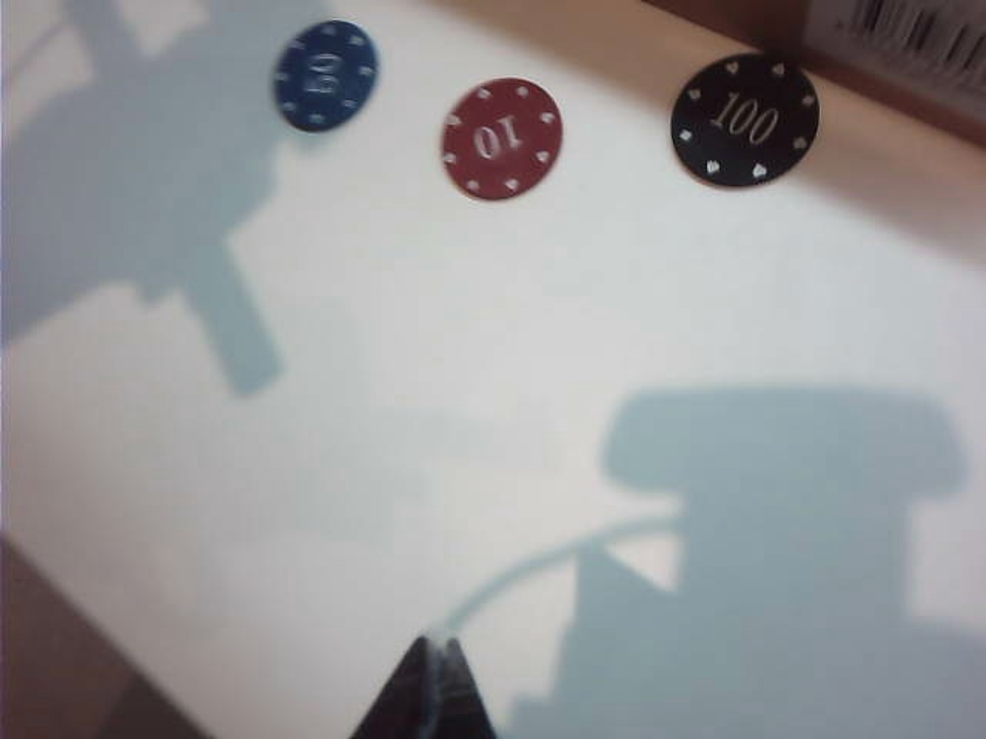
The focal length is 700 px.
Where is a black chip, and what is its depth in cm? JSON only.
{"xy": [744, 119], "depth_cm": 19.3}
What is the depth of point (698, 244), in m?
0.19
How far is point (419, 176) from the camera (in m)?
0.22
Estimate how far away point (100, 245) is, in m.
0.25
